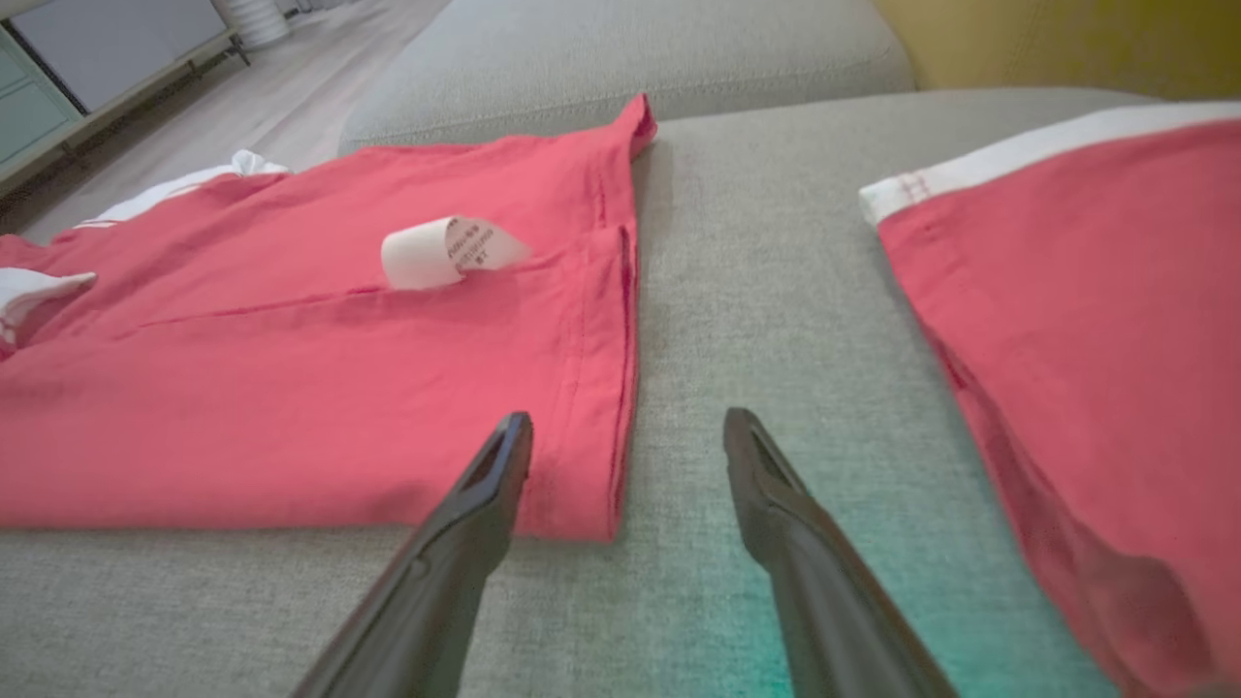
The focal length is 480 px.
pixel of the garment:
[292, 387]
